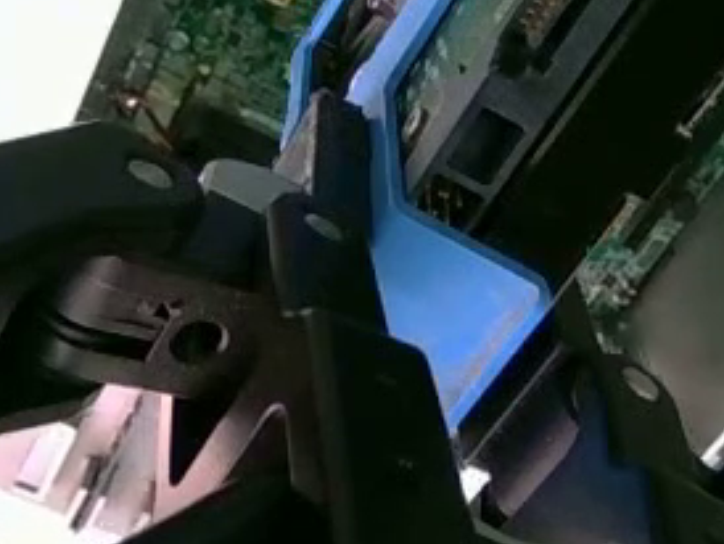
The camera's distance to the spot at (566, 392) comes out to 0.129 m.
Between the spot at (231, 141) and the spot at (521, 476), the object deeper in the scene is the spot at (231, 141).
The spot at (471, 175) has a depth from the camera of 0.136 m.
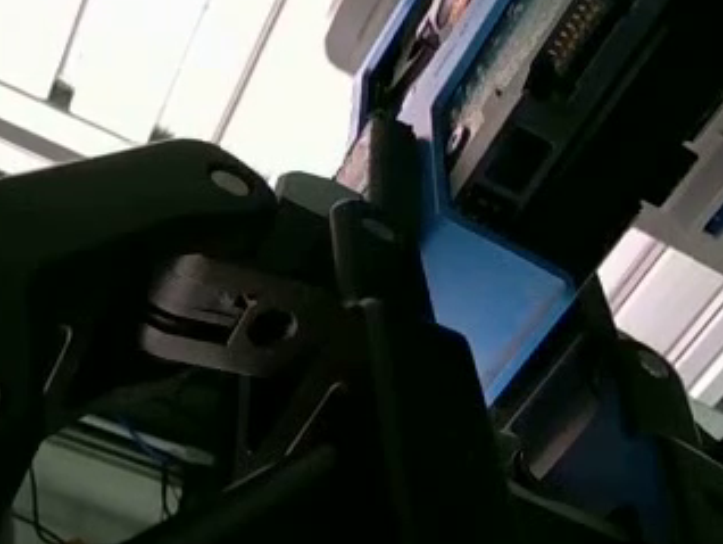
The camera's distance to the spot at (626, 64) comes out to 0.115 m.
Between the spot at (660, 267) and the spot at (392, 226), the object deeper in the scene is the spot at (660, 267).
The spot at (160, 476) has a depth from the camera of 1.336 m.
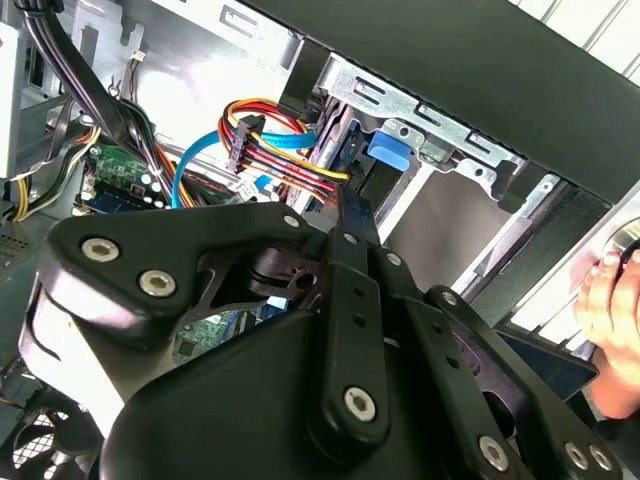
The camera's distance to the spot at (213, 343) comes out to 0.416 m.
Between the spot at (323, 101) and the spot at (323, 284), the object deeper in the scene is the spot at (323, 101).
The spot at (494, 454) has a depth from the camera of 0.066 m.
